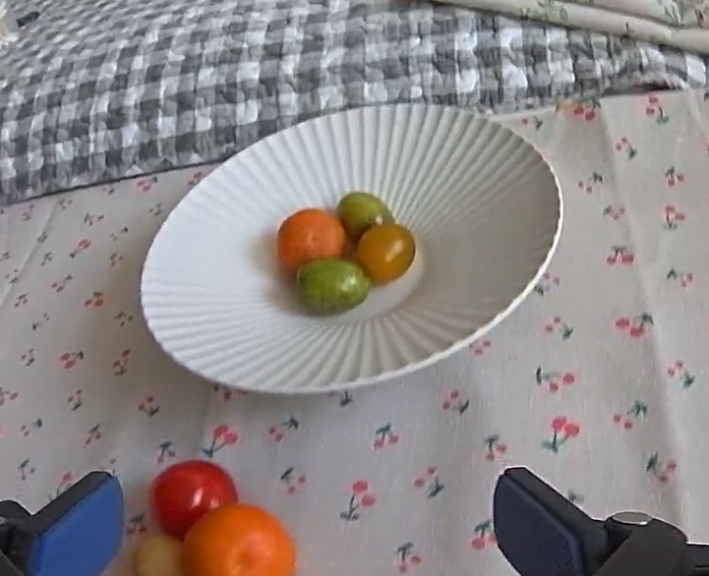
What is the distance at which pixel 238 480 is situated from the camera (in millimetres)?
316

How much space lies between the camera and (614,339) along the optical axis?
319 mm

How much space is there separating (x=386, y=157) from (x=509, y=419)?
0.183m

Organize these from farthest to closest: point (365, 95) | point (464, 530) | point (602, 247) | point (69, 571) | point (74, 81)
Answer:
point (74, 81)
point (365, 95)
point (602, 247)
point (464, 530)
point (69, 571)

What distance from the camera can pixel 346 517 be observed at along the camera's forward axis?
0.289 metres

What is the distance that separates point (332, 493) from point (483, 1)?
347 millimetres

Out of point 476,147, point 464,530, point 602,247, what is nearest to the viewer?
point 464,530

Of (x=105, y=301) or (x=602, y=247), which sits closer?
(x=602, y=247)

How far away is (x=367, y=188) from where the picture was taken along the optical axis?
42.0cm

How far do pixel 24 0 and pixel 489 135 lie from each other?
0.769m

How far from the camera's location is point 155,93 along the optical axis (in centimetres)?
52.2

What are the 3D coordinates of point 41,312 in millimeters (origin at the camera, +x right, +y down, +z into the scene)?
(-203, 15, 448)

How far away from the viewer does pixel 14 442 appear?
369mm

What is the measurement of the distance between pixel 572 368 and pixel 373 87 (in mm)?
246

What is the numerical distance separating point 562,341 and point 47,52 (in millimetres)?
525

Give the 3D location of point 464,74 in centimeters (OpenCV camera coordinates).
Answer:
(7.2, -13.8, 45.8)

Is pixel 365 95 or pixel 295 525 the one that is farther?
pixel 365 95

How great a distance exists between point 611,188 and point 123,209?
0.327 m

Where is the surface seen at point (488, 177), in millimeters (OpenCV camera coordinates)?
(71, -58, 382)

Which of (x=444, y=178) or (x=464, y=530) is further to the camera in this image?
(x=444, y=178)

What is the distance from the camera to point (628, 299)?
0.333m

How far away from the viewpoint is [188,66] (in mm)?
524

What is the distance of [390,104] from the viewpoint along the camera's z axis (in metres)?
0.471
